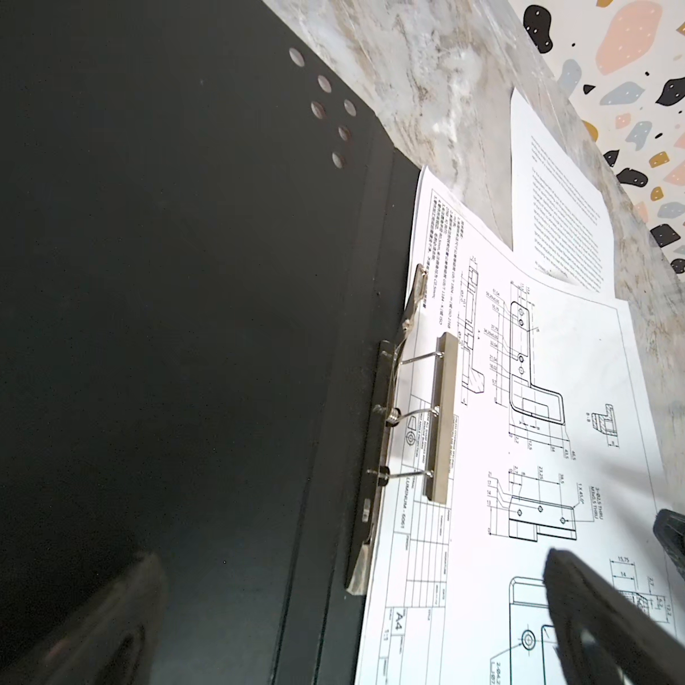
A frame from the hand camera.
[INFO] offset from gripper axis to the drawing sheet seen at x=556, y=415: Right 0.149 meters and down 0.071 meters
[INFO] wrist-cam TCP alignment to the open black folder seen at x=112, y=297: Left 0.067 meters and up 0.055 meters
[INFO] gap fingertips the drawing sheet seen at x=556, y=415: 0.236 meters
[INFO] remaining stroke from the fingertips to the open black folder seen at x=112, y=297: 0.043 meters
